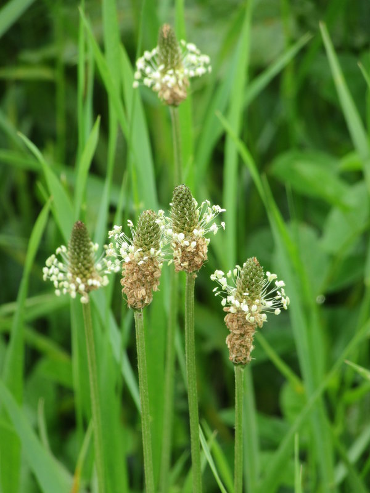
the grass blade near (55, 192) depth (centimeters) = 27
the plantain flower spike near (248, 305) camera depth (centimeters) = 20
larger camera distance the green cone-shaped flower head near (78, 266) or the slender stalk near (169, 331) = slender stalk
